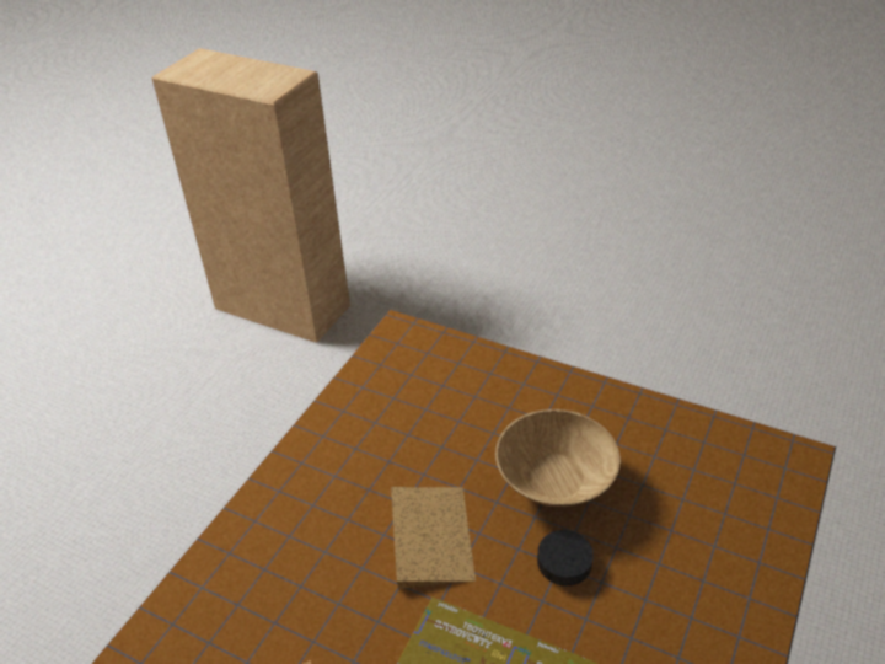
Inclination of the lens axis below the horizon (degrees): 41 degrees
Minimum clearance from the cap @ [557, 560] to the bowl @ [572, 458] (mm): 24 millimeters
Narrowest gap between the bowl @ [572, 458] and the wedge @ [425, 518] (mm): 53 millimeters
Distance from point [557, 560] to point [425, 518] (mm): 147 millimeters
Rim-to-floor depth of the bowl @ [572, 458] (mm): 36 millimeters
